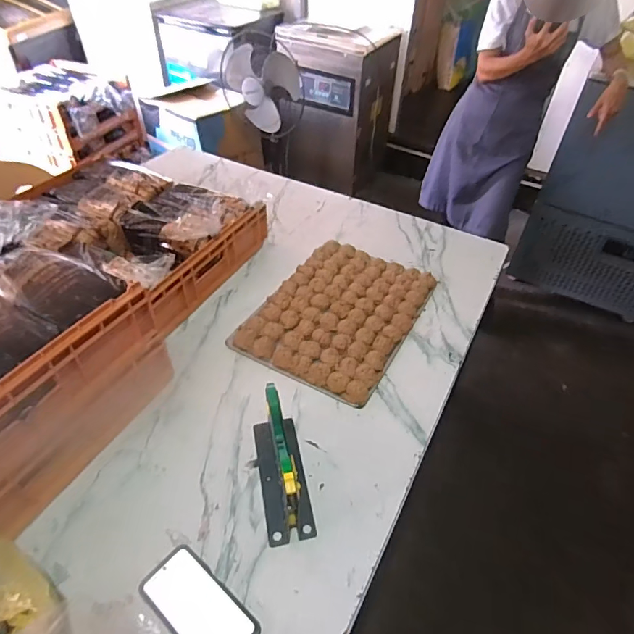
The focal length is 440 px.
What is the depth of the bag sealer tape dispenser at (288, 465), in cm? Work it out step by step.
Opposite edges: (268, 384), (300, 540)
Physical size ~ 24.8 cm
Size in pixels = sqrt((300 - 268)**2 + (540 - 384)**2) = 159 px
Depth = focal length * physical size / size in pixels = 440 * 24.8 / 159 = 68.6 cm
